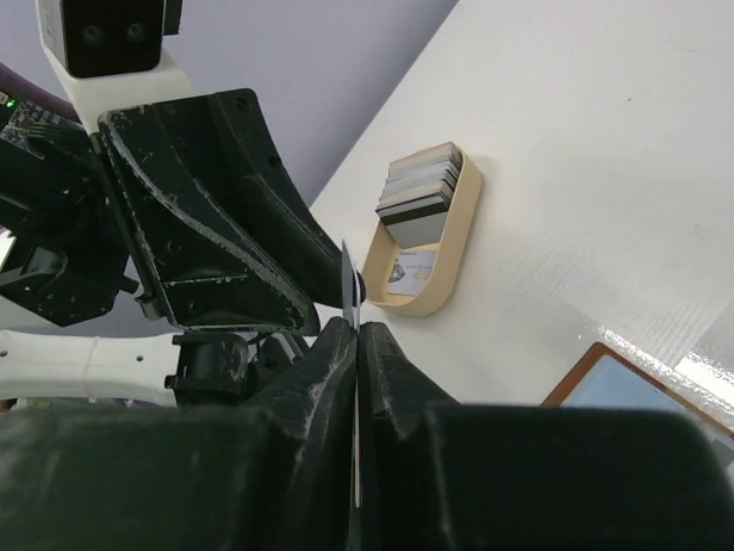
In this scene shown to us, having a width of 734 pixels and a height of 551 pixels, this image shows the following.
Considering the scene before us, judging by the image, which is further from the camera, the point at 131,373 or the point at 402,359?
the point at 131,373

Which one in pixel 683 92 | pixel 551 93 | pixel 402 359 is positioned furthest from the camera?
pixel 551 93

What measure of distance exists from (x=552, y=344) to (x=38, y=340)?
0.468m

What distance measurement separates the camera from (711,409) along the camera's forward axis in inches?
11.48

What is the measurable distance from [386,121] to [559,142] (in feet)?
0.975

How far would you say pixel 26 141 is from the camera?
0.229 metres

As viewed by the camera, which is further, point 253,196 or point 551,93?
point 551,93

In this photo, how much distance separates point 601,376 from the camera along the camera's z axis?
1.122 ft

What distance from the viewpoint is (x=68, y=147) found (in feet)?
0.787

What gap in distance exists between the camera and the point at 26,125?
228mm

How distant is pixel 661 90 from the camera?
0.405 metres

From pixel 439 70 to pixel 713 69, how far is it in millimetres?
347

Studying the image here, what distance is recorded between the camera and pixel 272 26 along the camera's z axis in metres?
0.646

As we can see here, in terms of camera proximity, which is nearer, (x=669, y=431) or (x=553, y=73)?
(x=669, y=431)

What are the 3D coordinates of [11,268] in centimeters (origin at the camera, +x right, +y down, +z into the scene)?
(-23.4, -0.4, 30.4)

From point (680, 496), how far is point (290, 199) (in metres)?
0.196

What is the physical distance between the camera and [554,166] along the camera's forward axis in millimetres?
449

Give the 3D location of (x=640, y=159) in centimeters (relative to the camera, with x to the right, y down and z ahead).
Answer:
(23.2, -9.9, 39.2)

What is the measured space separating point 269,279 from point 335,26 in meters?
0.620

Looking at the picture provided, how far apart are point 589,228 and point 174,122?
33.8 cm

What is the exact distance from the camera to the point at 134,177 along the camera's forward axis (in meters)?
0.195

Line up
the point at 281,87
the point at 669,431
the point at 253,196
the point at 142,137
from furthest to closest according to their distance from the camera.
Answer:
the point at 281,87 → the point at 253,196 → the point at 142,137 → the point at 669,431

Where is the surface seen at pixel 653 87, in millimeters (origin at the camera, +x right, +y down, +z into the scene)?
(256, -168, 411)
